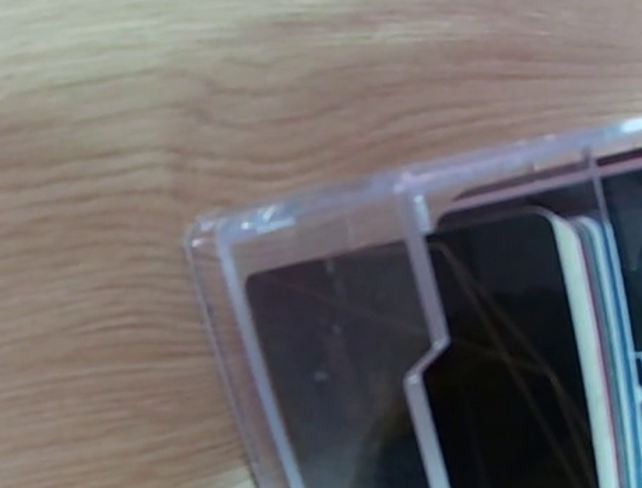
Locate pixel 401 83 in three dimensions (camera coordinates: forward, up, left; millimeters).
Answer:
(131, 37, -18)

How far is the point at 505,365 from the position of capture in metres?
0.081

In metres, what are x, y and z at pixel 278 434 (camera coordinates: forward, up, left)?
(0.108, -0.036, 0.009)

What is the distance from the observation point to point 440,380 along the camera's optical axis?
87mm

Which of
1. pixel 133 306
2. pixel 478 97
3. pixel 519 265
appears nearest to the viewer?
pixel 519 265

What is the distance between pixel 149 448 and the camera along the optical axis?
0.101 metres

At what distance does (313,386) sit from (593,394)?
4.8 centimetres

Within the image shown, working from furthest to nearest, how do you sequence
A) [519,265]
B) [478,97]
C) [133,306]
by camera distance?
[478,97] > [133,306] > [519,265]

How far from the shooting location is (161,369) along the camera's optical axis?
0.103 m

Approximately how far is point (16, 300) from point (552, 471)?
0.093m

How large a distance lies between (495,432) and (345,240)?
1.51 inches

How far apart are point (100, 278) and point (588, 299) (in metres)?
0.080

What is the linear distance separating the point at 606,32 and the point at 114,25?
0.154 m

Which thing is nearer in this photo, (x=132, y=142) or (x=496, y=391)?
(x=496, y=391)

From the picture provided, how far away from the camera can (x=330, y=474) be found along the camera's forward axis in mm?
103

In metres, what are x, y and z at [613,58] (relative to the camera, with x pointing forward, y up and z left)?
(0.171, 0.063, -0.096)

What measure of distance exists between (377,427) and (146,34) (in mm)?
84

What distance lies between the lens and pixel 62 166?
98mm

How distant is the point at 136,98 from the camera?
105mm

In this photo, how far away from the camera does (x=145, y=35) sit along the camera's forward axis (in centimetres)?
10.6

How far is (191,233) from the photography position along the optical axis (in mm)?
108

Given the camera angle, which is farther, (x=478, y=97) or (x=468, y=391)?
(x=478, y=97)
